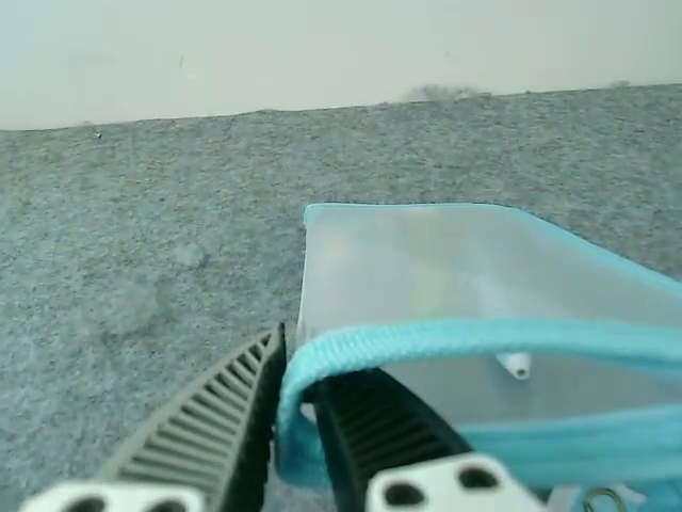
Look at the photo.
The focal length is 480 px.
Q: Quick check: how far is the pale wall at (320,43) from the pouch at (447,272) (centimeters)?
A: 24.9 centimetres
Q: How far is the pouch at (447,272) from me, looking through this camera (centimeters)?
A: 24.7 centimetres
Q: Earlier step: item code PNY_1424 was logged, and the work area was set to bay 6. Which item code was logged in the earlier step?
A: The item code logged was PNY_1424.
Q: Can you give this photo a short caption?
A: A robot gripper holds the blue edging of a translucent pouch above a grey floor.
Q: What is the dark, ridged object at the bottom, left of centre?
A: A gripper finger
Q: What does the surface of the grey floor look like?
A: It has a speckled, felt-like texture.
